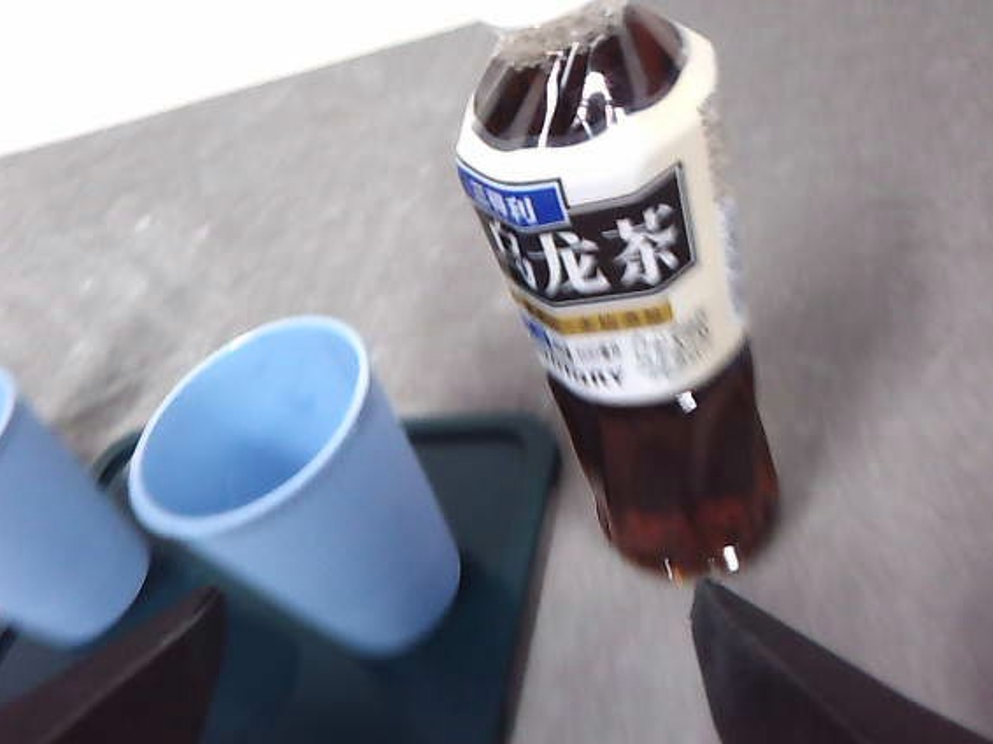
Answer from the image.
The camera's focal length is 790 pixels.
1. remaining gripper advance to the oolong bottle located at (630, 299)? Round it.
7 cm
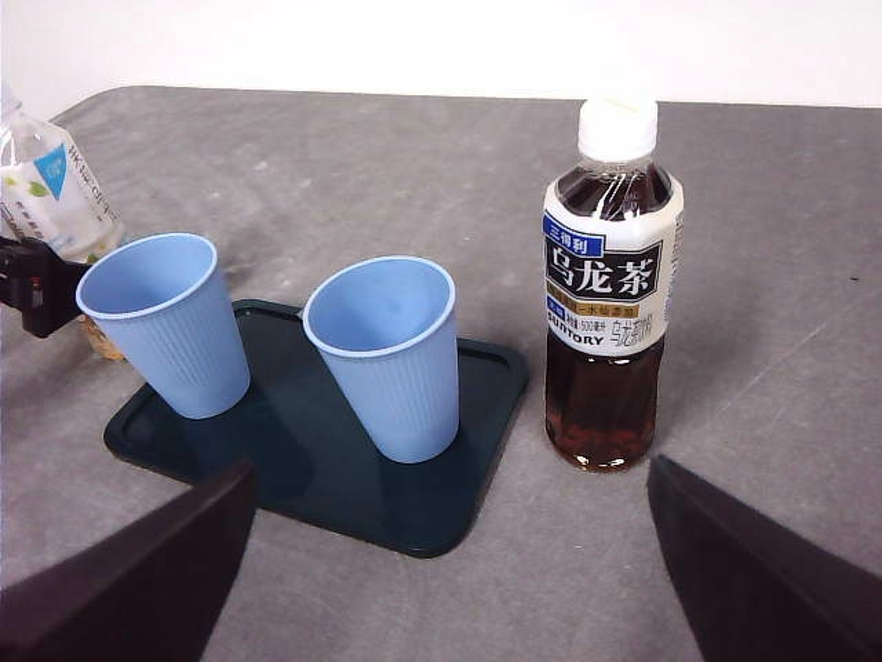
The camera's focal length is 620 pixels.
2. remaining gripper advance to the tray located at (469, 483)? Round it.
20 cm
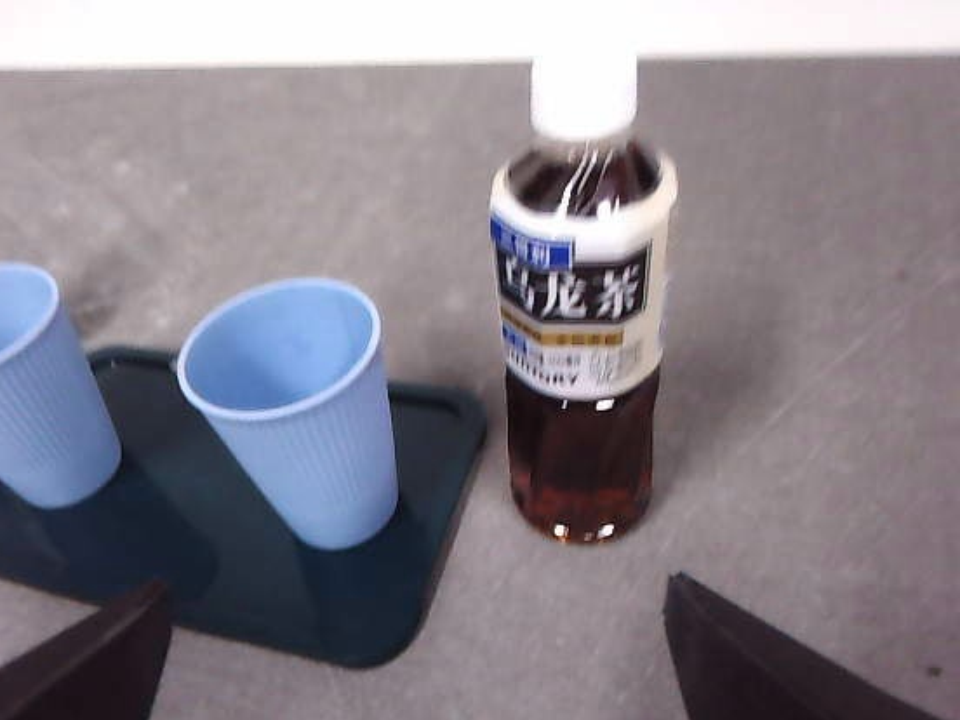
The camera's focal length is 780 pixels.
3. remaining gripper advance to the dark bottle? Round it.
15 cm
